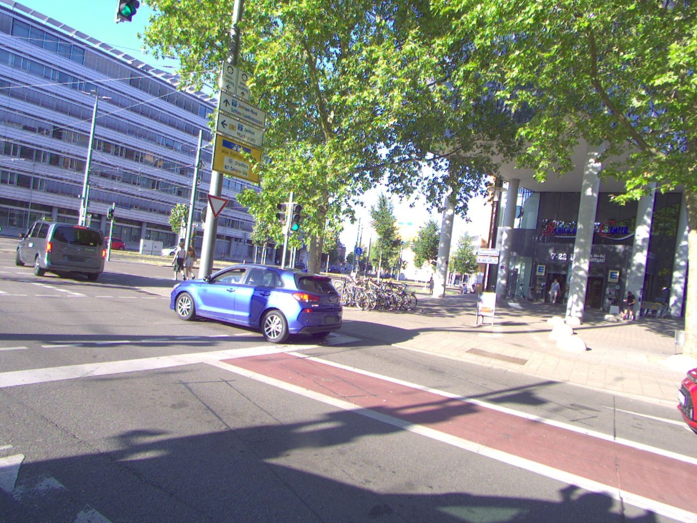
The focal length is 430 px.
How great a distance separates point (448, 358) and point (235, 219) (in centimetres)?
7366

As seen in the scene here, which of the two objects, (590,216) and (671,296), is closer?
(590,216)

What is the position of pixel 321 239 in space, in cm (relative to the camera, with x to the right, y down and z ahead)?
(-112, -85, 1783)

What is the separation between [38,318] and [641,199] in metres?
13.6

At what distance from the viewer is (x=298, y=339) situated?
9.27 m

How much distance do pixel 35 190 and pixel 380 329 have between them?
56983 millimetres

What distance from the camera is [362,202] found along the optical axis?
15.9 m

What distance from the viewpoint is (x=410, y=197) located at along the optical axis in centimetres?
1798

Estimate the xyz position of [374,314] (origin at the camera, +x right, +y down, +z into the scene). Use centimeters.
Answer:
(89, 178, 1481)

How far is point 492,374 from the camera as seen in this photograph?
8157 millimetres

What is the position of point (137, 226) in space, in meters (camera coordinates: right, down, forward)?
(-31.63, -5.06, 64.02)

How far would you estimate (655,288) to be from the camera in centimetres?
3351

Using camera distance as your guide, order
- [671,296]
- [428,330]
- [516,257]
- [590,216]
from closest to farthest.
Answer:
[428,330] < [590,216] < [671,296] < [516,257]

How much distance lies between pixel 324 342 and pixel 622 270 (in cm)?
2877

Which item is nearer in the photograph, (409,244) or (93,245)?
(93,245)

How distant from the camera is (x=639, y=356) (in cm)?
1240

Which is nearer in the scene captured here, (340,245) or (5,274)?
(5,274)

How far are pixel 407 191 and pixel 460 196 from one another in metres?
3.20

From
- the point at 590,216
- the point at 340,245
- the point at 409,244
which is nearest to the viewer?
the point at 590,216

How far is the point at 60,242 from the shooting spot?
14.1m

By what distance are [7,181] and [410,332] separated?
57.7 metres

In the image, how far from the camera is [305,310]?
322 inches

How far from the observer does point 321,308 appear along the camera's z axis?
27.4 feet
